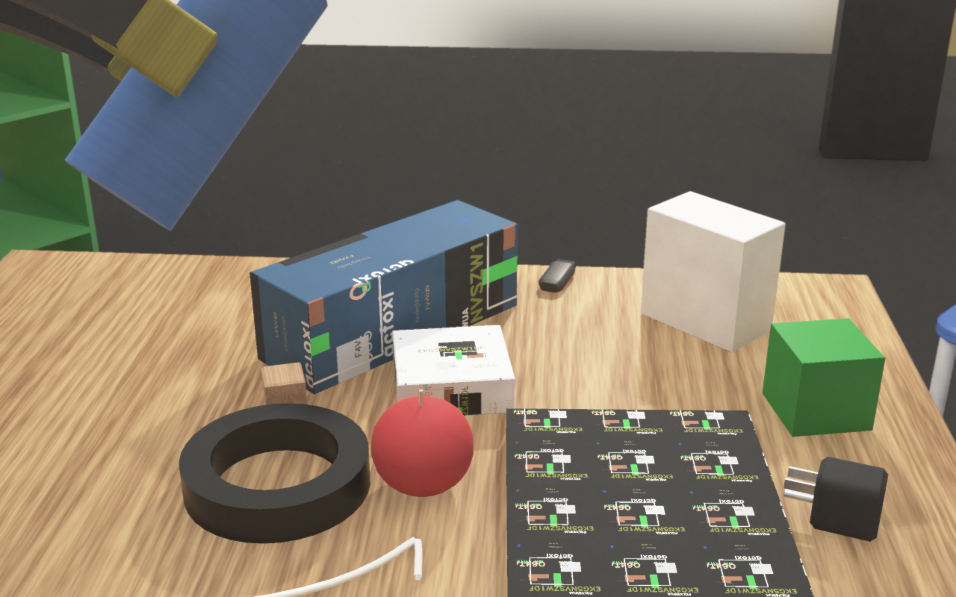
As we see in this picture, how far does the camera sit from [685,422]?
2.467ft

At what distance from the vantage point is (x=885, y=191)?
11.974 ft

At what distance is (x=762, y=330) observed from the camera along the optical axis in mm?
886

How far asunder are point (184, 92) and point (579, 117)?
13.383 ft

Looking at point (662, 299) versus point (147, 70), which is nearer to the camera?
point (147, 70)

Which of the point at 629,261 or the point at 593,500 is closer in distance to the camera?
the point at 593,500

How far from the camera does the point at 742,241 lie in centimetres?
82.7

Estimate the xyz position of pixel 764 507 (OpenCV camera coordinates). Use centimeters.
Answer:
(16.3, 11.9, 67.1)

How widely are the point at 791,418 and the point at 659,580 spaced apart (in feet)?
0.65

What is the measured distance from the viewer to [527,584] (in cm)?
61.2

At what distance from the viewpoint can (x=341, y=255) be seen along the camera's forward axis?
84.9cm

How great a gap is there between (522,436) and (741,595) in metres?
0.18

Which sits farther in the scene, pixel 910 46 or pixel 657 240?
pixel 910 46

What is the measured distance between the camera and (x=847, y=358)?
746mm

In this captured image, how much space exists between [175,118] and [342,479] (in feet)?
1.33

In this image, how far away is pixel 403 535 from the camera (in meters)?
0.67

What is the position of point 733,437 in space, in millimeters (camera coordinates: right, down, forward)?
(160, 87, 736)
